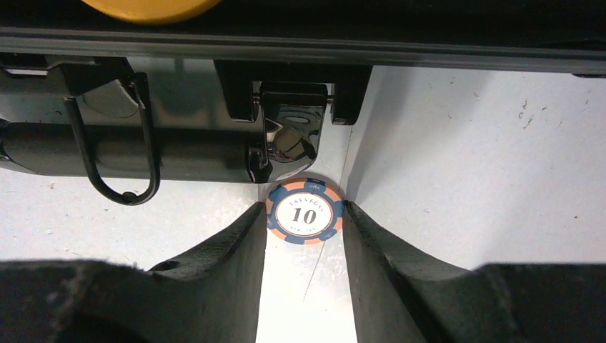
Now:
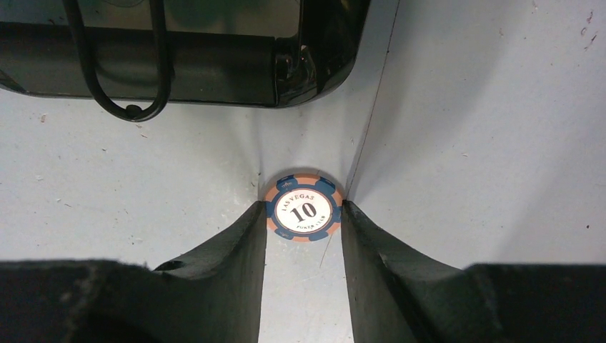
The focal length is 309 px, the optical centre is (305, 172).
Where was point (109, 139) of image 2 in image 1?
[110, 201]
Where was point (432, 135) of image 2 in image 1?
[396, 196]
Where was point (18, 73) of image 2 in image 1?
[32, 165]
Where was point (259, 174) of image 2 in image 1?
hidden
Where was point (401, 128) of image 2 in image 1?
[368, 191]
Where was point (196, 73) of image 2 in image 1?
[181, 166]
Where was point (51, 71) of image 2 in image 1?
[59, 163]
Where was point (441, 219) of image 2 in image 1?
hidden
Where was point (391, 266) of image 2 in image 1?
on the gripper
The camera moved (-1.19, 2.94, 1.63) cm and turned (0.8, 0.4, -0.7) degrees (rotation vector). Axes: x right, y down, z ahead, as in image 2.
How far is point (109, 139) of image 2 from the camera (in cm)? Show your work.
In image 1: (110, 201)
Lens distortion: small
Without the rotation = (110, 201) rotated by (-0.8, -0.4, 0.7) degrees = (106, 203)
Parallax in y = 203 - 139 = 64 px
Pixels from centre = 203 - 172 = 31 px
Depth = (focal length × move down - pixels from centre × move ahead) / parallax = (309 × 2.94 - 31 × 1.63) / 64 = (908.46 - 50.53) / 64 = 857.93 / 64 = 13.4 cm
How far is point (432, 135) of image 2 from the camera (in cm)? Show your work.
In image 1: (396, 196)
Lens distortion: small
Without the rotation = (396, 196) rotated by (-0.8, -0.4, 0.7) degrees = (393, 201)
Parallax in y = 201 - 135 = 66 px
Pixels from centre = 201 - 172 = 29 px
Depth = (focal length × move down - pixels from centre × move ahead) / parallax = (309 × 2.94 - 29 × 1.63) / 66 = (908.46 - 47.27) / 66 = 861.19 / 66 = 13.0 cm
